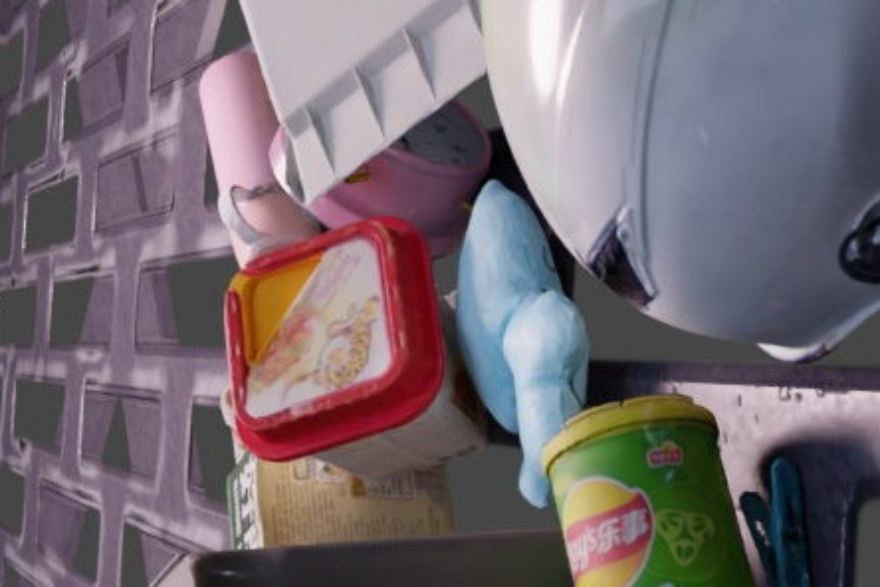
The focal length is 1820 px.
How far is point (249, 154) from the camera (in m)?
1.255
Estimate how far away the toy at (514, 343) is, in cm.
88.6
